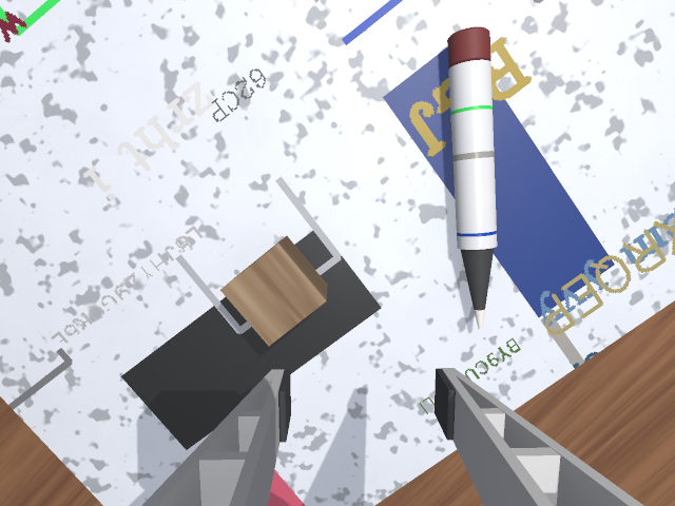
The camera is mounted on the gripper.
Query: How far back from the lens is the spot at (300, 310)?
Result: 17.6 cm.
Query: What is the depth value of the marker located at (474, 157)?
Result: 18.2 cm.
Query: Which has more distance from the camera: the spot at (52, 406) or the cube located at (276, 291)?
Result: The spot at (52, 406).
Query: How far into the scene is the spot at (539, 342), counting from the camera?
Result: 21.3 cm.
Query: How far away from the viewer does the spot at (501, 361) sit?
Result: 21.4 cm.
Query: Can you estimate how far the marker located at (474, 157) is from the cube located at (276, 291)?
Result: 10.6 cm.
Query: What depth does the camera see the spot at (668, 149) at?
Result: 20.0 cm.
